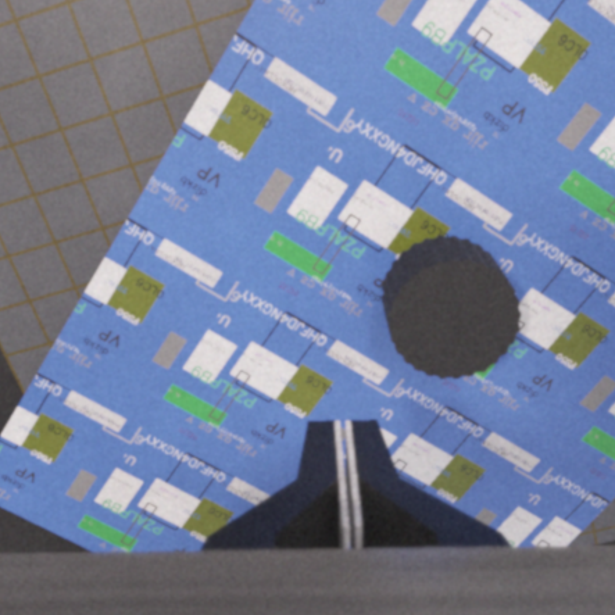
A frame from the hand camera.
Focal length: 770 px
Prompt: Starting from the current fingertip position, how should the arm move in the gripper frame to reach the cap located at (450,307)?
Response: To get to the cap located at (450,307): 30mm right, 4mm up and 58mm forward.

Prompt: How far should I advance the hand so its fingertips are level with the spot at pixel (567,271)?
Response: About 77mm, forward only.

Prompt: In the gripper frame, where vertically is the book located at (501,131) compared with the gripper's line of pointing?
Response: Target offset 45mm up.

